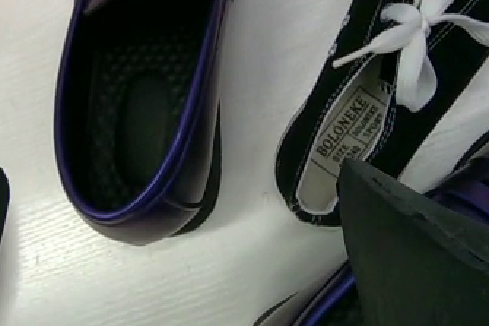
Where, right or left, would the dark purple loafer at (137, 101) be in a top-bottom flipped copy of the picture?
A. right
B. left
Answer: B
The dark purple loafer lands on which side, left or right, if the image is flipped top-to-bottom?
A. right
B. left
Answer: B
